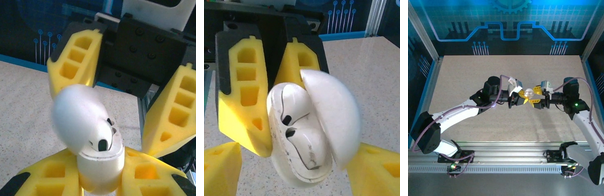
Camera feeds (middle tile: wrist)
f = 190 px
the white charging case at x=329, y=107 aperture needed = 4.0 cm
